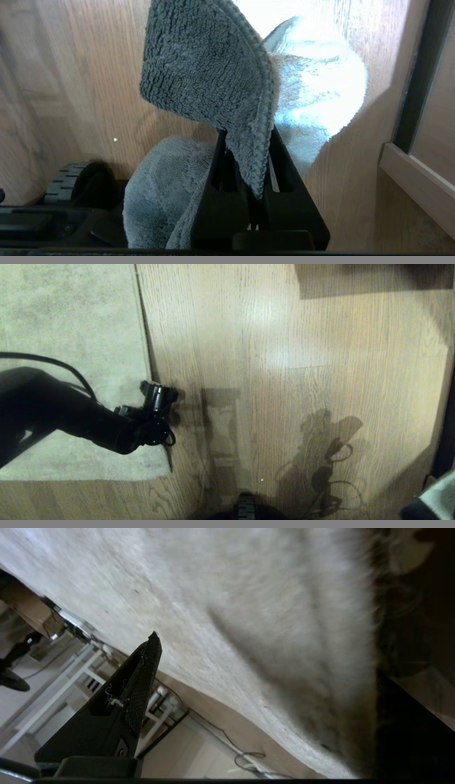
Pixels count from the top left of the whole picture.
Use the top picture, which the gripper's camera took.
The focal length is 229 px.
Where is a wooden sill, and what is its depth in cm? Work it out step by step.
Position in the image: (412, 177)
Edges: (412, 199), (437, 174)
Apparent size = √((437 - 412)² + (199 - 174)²) = 35 px
True size ≈ 6.7 cm
Depth = focal length × true size / apparent size = 229 × 6.7 / 35 = 43.8 cm
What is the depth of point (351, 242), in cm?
63.2
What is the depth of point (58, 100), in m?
0.50
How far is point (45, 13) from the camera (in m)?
0.42
